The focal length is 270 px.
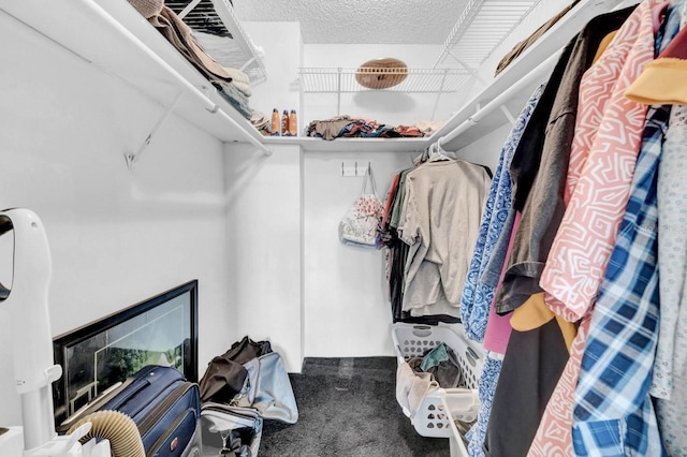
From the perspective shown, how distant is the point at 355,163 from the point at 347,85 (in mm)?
596

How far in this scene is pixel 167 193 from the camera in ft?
4.24

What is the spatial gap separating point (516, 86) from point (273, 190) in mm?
1525

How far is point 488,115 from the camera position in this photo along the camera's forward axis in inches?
49.6

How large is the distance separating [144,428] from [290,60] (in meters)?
2.10

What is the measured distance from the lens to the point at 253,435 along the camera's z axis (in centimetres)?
130

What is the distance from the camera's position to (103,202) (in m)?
0.94

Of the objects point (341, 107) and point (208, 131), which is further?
point (341, 107)

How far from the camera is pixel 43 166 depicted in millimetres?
748

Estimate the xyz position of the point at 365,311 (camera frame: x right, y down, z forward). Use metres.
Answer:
(0.18, 0.67, 2.20)

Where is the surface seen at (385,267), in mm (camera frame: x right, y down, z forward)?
(338, 313, 2174)

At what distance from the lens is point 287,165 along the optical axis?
1.94 m

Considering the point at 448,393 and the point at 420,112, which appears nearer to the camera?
the point at 448,393

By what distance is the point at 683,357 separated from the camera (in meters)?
0.36

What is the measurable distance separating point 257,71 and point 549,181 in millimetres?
2021

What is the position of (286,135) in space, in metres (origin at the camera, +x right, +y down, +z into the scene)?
(-0.39, -0.63, 1.85)

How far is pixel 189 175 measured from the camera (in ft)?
4.86

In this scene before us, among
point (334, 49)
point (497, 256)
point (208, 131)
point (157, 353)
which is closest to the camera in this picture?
point (497, 256)

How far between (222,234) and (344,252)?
91 centimetres

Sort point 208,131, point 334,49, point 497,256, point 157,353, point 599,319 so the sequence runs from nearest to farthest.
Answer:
point 599,319 → point 497,256 → point 157,353 → point 208,131 → point 334,49

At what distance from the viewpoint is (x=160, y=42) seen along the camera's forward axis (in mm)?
871

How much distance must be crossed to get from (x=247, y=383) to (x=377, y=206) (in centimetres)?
139

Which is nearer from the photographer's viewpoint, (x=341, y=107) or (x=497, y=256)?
(x=497, y=256)
